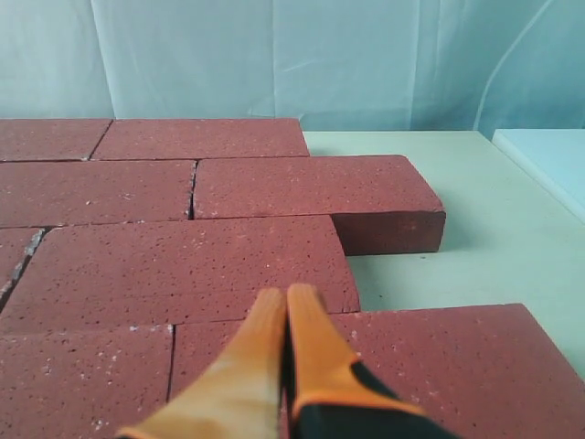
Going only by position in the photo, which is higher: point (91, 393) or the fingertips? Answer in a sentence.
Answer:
In the photo, the fingertips appear higher than point (91, 393).
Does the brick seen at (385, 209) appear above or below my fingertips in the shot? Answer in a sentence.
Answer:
In the shot, the brick seen at (385, 209) is above the fingertips.
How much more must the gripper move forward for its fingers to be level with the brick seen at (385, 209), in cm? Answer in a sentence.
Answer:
It's 28.3 centimeters.
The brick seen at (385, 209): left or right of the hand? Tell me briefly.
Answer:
From what I can see, right.
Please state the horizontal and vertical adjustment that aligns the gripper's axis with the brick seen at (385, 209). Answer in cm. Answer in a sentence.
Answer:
It's 9.0 centimeters right and 8.0 centimeters down in the gripper's frame.
